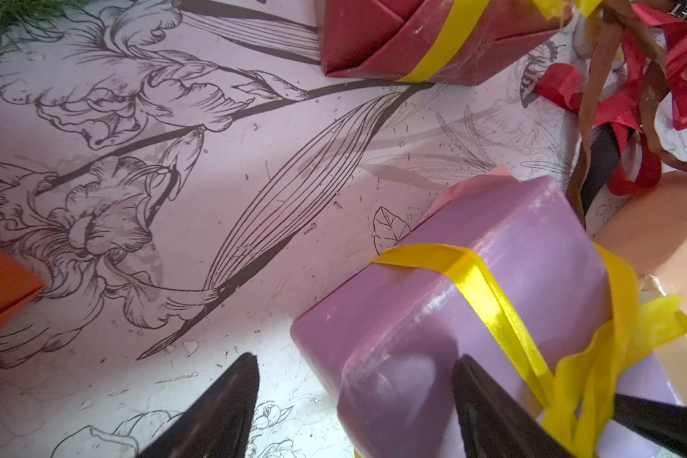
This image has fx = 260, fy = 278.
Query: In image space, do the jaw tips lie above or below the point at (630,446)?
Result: Above.
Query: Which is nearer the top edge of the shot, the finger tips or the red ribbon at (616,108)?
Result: The red ribbon at (616,108).
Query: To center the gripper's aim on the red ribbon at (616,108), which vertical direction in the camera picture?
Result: Up.
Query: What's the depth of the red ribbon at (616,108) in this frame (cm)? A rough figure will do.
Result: 24 cm.
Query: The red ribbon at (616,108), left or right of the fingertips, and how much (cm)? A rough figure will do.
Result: Right by 24 cm.
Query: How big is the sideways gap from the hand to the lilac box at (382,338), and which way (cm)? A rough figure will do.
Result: Right by 1 cm.
